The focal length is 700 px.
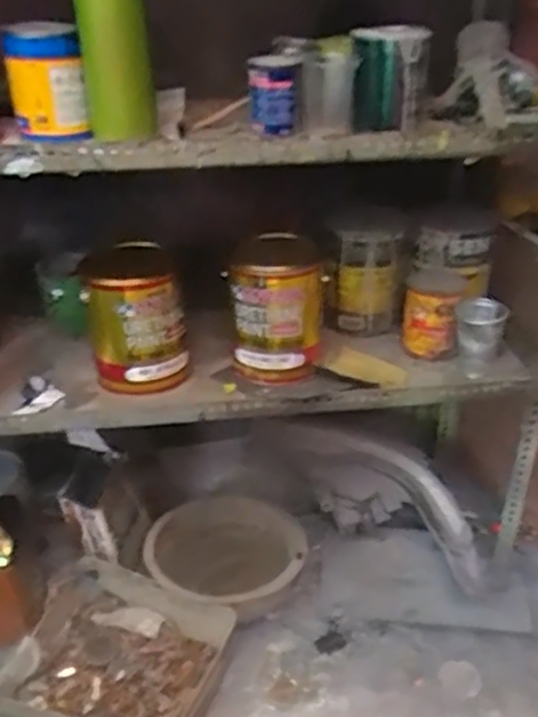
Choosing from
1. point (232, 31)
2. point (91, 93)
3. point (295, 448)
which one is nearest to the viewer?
point (91, 93)

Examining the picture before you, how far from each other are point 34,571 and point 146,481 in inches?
18.81

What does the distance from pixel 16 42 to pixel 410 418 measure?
45.69 inches

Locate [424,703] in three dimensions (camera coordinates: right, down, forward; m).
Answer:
(0.277, 0.618, 1.205)

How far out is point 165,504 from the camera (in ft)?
6.015

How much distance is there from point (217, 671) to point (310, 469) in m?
0.453

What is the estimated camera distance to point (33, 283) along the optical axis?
4.443ft

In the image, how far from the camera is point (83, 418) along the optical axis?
43.43 inches

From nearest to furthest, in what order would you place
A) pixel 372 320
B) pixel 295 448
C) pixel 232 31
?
pixel 232 31
pixel 372 320
pixel 295 448

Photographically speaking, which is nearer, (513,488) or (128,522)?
(513,488)

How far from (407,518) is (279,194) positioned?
73.1 centimetres

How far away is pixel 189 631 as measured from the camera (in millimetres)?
1286

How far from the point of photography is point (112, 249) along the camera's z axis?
1.389m

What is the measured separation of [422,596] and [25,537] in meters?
0.815

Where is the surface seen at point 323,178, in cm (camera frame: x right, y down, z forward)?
(9.6, -30.8, 123.3)

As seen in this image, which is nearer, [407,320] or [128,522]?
[407,320]

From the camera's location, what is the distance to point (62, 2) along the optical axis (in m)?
0.905

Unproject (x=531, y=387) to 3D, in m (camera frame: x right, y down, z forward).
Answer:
(0.424, 0.047, 1.116)

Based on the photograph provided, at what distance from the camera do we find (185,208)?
1.389m

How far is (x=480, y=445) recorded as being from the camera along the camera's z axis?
170.2cm

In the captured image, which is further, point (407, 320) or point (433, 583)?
point (433, 583)

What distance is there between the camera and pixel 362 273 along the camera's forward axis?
4.086ft

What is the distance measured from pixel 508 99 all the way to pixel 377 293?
37.4 cm
